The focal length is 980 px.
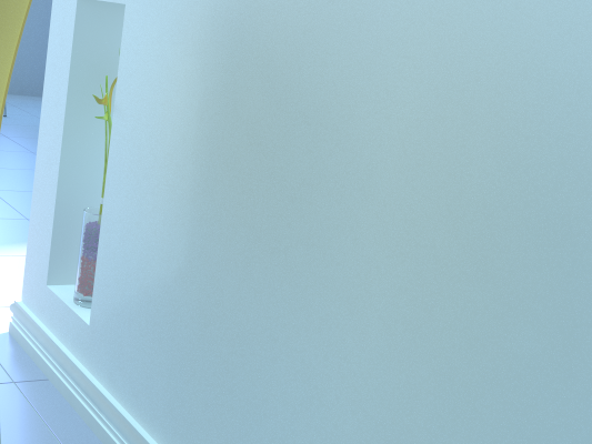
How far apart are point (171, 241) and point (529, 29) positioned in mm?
670

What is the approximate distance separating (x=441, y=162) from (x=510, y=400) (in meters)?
0.21

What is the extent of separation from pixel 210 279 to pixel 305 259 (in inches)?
8.5

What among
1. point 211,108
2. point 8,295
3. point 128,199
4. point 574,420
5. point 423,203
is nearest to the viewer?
point 574,420

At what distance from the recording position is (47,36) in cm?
598

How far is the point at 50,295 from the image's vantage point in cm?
170

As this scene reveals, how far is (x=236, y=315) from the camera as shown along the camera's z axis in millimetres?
1143

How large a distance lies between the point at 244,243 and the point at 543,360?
0.47 m

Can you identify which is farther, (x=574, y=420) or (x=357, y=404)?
(x=357, y=404)

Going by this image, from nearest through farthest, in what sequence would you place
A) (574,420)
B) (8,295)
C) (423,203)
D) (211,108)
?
1. (574,420)
2. (423,203)
3. (211,108)
4. (8,295)

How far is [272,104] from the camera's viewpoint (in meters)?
1.08

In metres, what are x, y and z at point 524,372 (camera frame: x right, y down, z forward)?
(0.17, 0.11, 0.75)

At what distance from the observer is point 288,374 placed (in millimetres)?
1044

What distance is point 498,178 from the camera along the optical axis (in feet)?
2.55

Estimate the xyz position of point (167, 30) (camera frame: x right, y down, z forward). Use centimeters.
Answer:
(-17, -26, 132)

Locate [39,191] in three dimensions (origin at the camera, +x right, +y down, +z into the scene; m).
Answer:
(-0.45, -0.06, 1.77)

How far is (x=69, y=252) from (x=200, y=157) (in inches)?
23.0

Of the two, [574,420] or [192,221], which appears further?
[192,221]

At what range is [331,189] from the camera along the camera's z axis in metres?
0.98

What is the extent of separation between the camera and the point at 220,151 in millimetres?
1183

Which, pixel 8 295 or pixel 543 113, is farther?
pixel 8 295

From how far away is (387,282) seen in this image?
2.95 feet

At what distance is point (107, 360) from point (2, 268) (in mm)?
881
